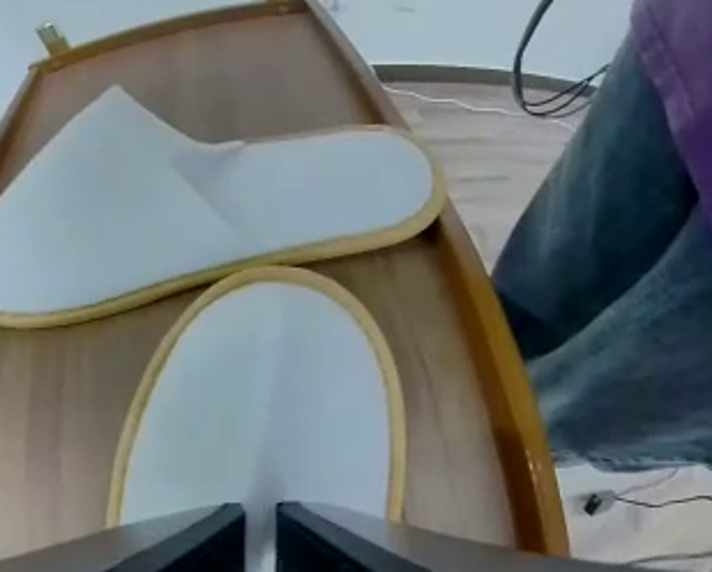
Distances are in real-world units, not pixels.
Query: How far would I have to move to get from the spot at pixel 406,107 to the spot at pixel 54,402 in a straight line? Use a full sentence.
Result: Between the spot at pixel 406,107 and the spot at pixel 54,402, the distance is 1.456 m.
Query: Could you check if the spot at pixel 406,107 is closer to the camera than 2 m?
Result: yes
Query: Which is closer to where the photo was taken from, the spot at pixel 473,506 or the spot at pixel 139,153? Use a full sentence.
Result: Looking at the spot at pixel 473,506 and the spot at pixel 139,153, what sits nearer the lens is the spot at pixel 473,506.
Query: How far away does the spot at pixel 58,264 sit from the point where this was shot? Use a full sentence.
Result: From the viewpoint of this photo, the spot at pixel 58,264 is 0.123 m away.
